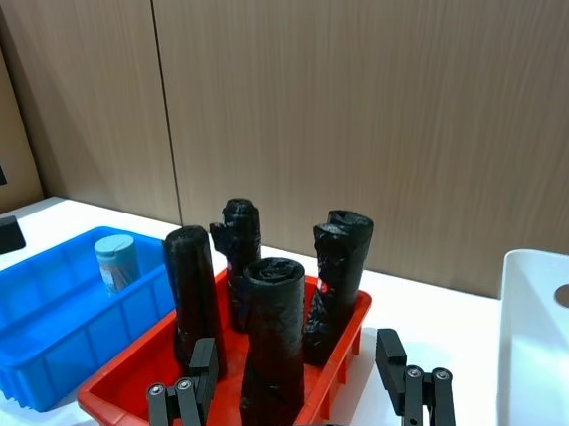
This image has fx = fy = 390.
point (567, 191) depth (centimetres)	45
point (278, 392) camera depth (centimetres)	31
point (284, 133) camera depth (centimetres)	59
